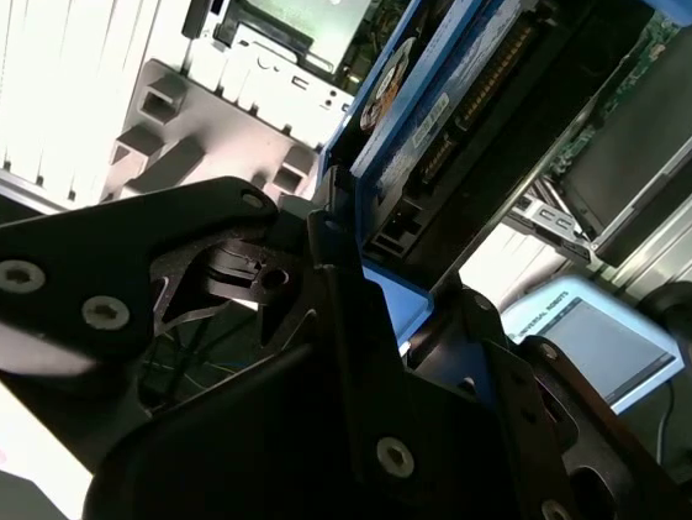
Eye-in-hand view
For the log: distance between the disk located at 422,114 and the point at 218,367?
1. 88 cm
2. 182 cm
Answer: 2.
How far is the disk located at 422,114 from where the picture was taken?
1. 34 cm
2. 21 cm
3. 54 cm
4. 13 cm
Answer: 4.
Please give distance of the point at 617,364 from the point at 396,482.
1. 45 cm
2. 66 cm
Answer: 2.
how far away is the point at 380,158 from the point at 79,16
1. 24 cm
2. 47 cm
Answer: 2.
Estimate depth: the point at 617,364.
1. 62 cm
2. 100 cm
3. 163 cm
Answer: 1.
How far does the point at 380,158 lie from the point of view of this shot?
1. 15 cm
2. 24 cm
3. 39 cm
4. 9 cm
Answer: 1.
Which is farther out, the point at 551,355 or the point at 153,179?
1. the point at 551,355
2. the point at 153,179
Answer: 2.
